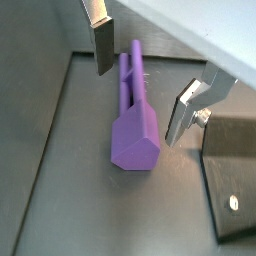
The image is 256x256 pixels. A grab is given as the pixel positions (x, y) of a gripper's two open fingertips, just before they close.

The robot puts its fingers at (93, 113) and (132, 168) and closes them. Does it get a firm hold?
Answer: No

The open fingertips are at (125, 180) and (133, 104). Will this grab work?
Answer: Yes

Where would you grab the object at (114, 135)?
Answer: [[117, 110], [160, 169]]

